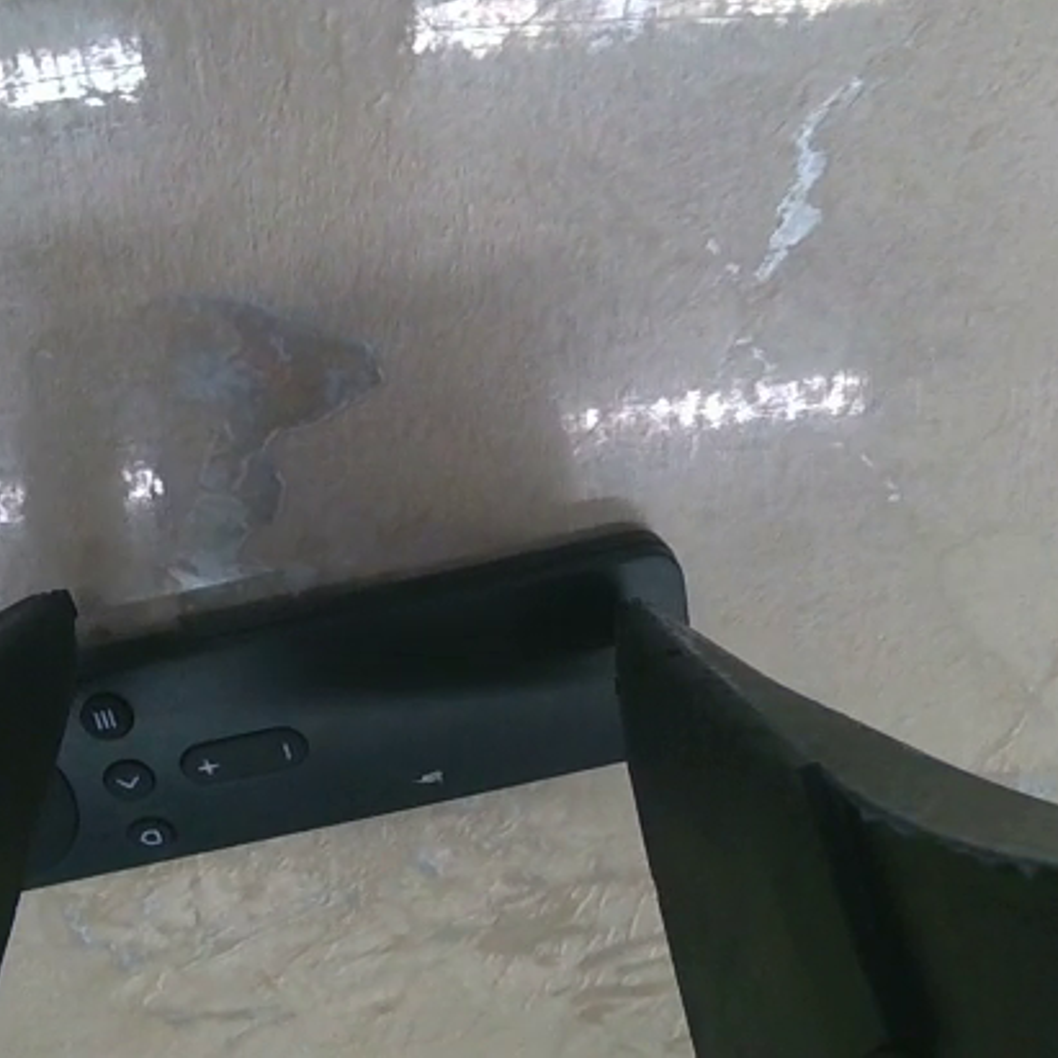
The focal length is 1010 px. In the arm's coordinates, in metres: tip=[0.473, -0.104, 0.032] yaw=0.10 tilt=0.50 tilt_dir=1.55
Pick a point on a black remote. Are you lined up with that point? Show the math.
Black remote: at (297, 711)
Going straight down, the gripper lands at: (341, 601)
Offset right in the image ≈ -0.008 m
Offset up in the image ≈ -0.017 m
Image right, in the arm's axes = (cos(yaw), sin(yaw)) = (cos(0.10), sin(0.10)) = (0.995, 0.100)
Image up, in the arm's axes = (-sin(yaw), cos(yaw)) = (-0.100, 0.995)
Move = offset right × image right + offset up × image up = -0.008 × (0.995, 0.100) + (-0.017) × (-0.100, 0.995) = (-0.006, -0.018) m
Target = tip + move = (0.473, -0.104) + (-0.006, -0.018) = (0.467, -0.122) m
Length of the move = √((-0.006)² + (-0.018)²) = 0.019 m
Lined up (within 0.02 m)? 0.019 < 0.02, so yes
